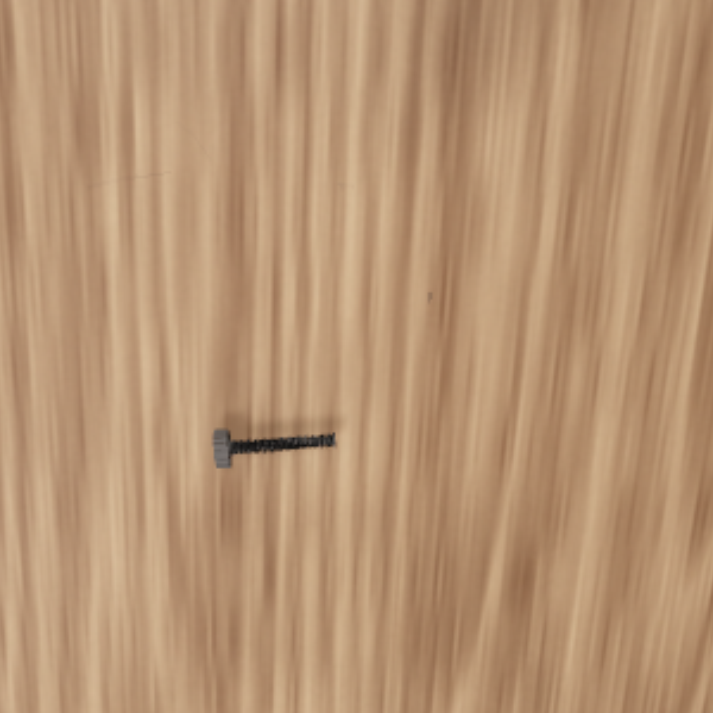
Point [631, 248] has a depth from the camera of 17 cm.
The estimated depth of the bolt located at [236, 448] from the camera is 17 cm.
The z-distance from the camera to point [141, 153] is 16 cm.
